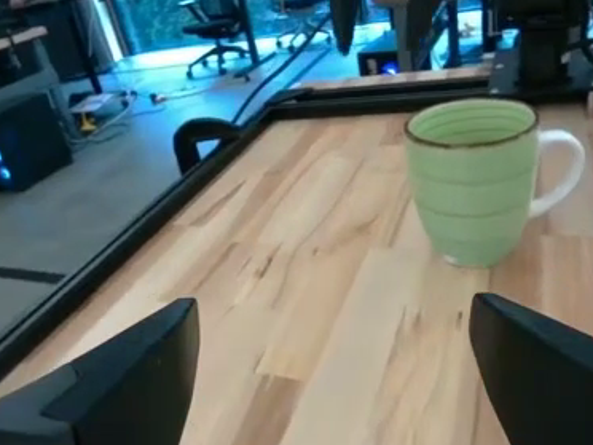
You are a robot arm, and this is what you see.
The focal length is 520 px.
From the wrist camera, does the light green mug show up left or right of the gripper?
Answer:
Right
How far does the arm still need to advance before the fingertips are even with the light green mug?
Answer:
22.7 cm
